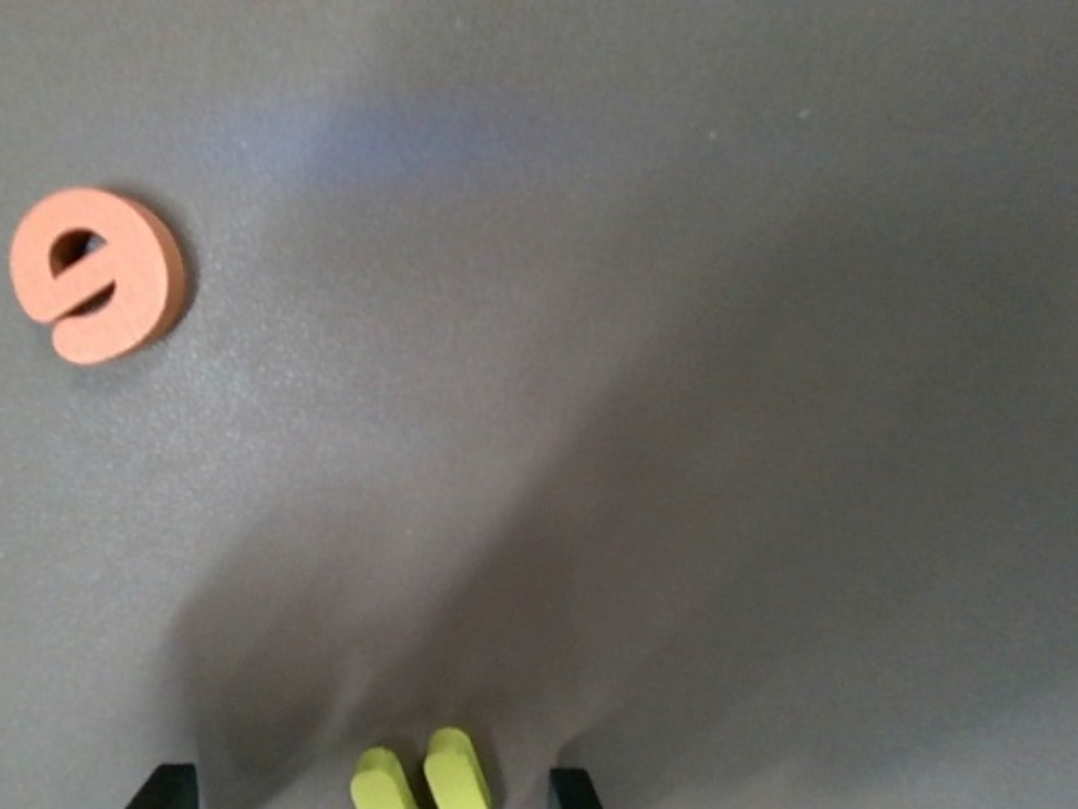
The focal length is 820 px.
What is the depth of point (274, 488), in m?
0.144
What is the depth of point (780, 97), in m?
0.123
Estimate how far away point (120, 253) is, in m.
0.127
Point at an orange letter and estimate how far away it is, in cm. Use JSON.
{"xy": [112, 295], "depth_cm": 13.3}
